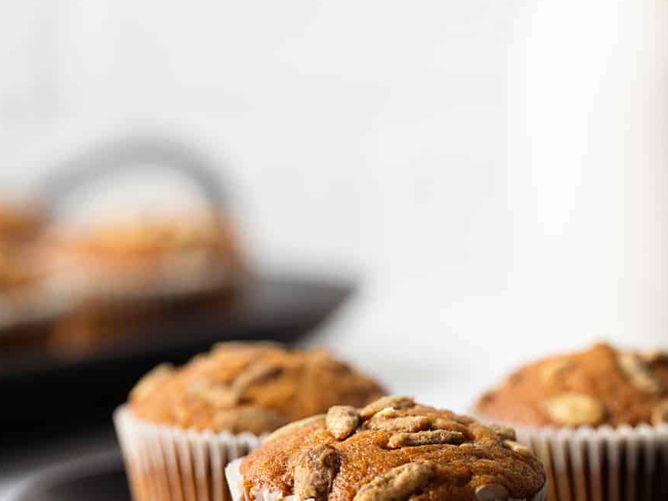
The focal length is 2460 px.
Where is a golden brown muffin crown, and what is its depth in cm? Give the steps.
Pixel: (393, 459)
Edges: (246, 457), (538, 462)
Apparent span = √((538 - 246)² + (462 - 457)²) = 292 px
True span ≈ 6.5 cm
Distance = focal length · true span / apparent span = 2460 · 6.5 / 292 = 54.8 cm
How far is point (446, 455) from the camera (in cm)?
54.4
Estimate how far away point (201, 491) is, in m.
0.630
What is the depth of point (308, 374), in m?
0.626
